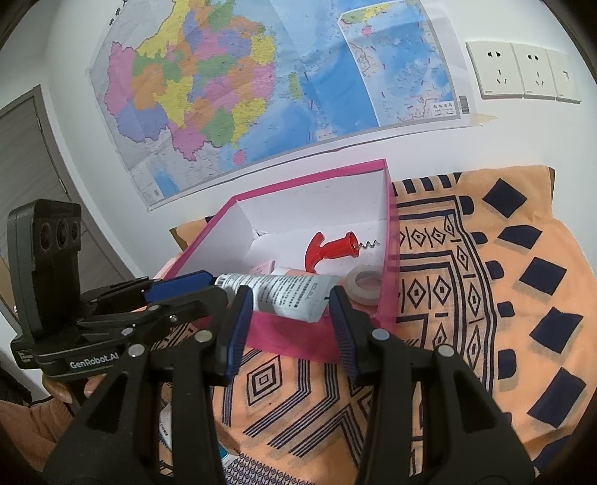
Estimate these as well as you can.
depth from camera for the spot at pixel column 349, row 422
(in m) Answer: 0.149
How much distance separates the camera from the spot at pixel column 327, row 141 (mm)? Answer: 350
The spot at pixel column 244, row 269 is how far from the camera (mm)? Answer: 412
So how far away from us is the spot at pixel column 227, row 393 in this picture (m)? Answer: 0.219
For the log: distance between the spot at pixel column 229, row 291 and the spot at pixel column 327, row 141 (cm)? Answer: 29.0
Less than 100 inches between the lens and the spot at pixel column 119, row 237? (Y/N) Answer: Y
